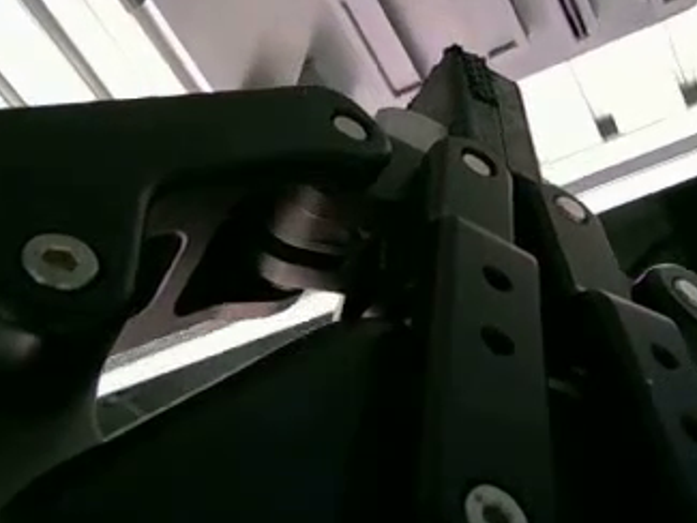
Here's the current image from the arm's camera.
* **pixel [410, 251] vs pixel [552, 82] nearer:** Pixel [410, 251].
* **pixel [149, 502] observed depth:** 6.6 cm.
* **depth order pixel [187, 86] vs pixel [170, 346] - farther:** Pixel [170, 346].
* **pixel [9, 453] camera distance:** 7.6 cm.
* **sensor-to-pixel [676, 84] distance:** 35.7 cm.
